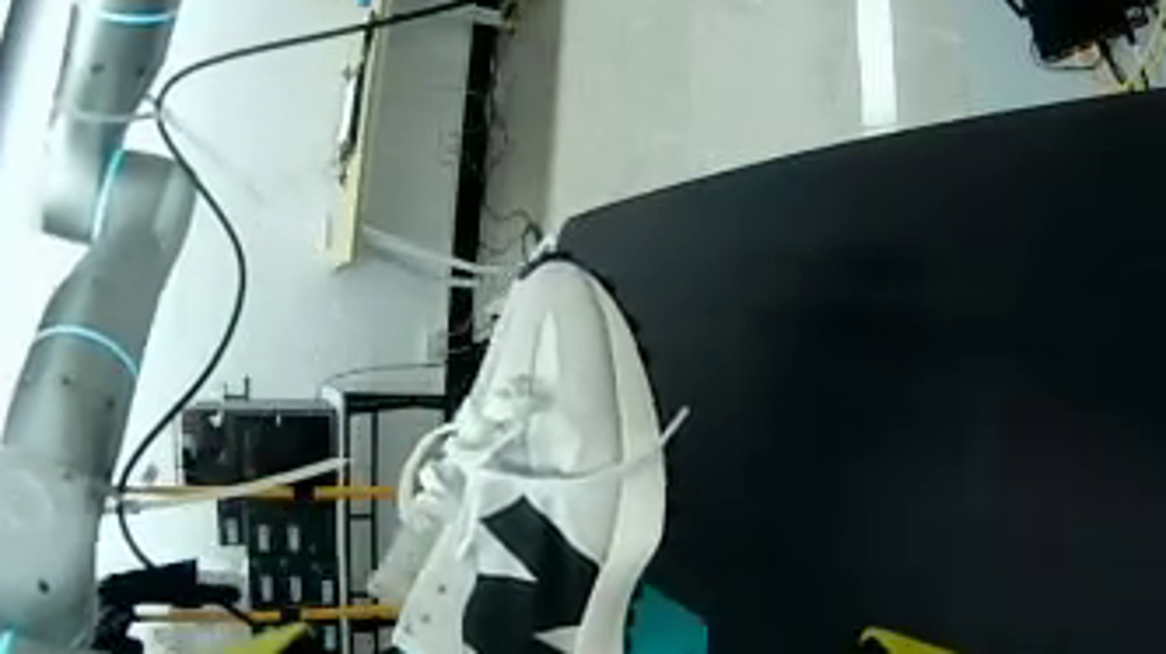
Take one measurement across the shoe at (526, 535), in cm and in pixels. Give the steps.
True size: about 12.1 cm
Opposite edges: (406, 513), (651, 559)
Size in pixels = sqrt((651 - 406)^2 + (559 - 513)^2) = 249 px
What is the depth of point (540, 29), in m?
2.955
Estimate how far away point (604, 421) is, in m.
0.326
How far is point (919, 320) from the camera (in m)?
0.453
